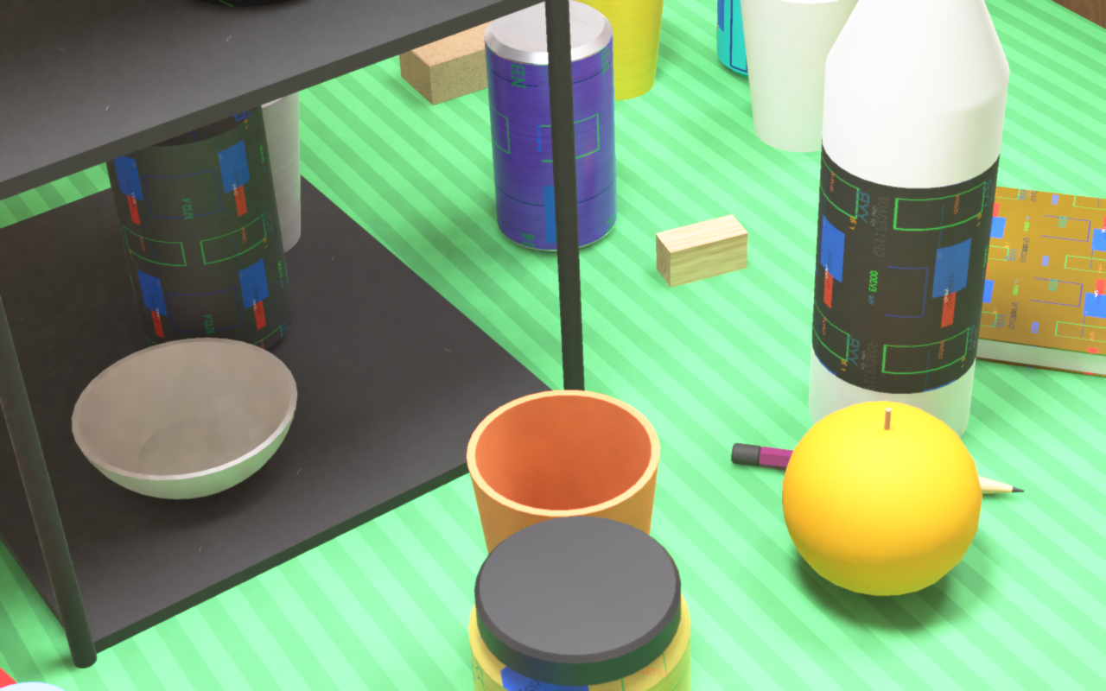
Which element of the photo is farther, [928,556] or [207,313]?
[207,313]

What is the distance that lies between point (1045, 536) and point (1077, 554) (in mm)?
16

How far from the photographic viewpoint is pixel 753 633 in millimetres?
805

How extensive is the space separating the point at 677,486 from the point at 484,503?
17.7 cm

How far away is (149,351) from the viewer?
91.1 centimetres

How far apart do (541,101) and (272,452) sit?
9.28 inches

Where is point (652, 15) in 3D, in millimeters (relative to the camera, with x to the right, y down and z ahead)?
(59, -194, 1128)

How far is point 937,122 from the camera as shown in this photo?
77.7cm

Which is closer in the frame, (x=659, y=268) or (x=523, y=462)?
(x=523, y=462)

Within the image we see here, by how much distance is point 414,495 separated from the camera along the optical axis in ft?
2.884

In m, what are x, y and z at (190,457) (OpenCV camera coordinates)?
(-0.169, 0.052, 0.893)

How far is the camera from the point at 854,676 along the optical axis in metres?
0.783

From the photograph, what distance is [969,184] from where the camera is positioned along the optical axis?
2.629 feet

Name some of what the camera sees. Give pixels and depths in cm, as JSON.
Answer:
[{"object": "bowl", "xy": [186, 416], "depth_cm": 91.6}, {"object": "block", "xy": [701, 250], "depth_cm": 99.7}]

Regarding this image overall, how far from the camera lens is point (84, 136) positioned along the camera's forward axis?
69.7 centimetres

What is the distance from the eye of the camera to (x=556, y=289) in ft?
3.302

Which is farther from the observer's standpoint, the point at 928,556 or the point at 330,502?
the point at 330,502

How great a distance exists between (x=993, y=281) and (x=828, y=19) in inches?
6.94
